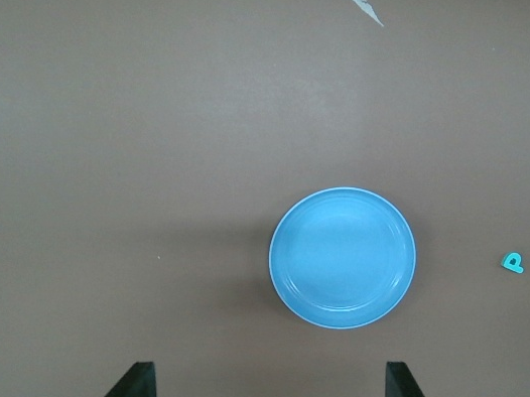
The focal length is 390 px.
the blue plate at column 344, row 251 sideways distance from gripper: 7.5 cm right
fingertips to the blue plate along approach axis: 37.5 cm
